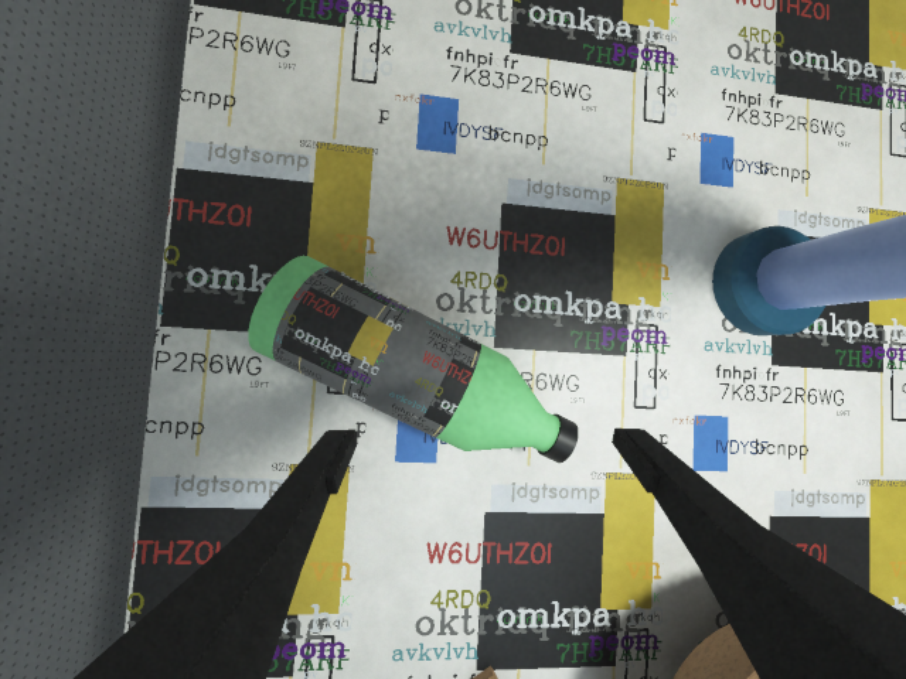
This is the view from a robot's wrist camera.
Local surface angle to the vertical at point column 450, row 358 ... 63 degrees
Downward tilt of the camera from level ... 84 degrees
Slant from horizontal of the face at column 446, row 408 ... 19 degrees
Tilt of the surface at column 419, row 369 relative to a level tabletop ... 3 degrees
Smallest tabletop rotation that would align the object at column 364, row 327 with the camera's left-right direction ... 26 degrees
